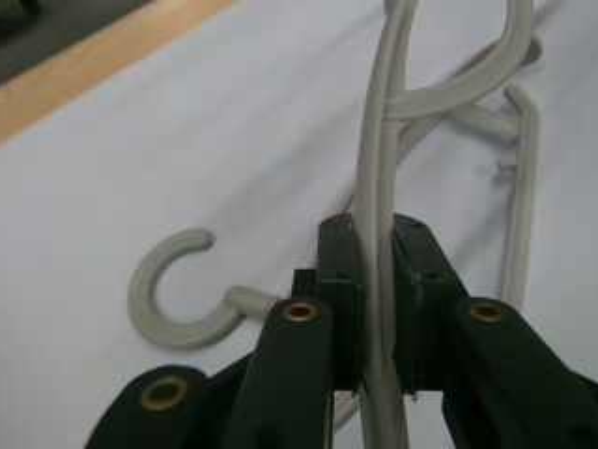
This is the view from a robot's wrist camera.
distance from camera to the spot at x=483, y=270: 19.8 centimetres.
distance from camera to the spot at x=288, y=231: 22.5 centimetres.
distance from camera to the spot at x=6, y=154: 28.2 centimetres.
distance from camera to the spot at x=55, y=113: 29.7 centimetres.
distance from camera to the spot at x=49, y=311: 22.1 centimetres.
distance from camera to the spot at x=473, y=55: 27.5 centimetres.
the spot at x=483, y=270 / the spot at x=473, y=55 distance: 16.4 centimetres.
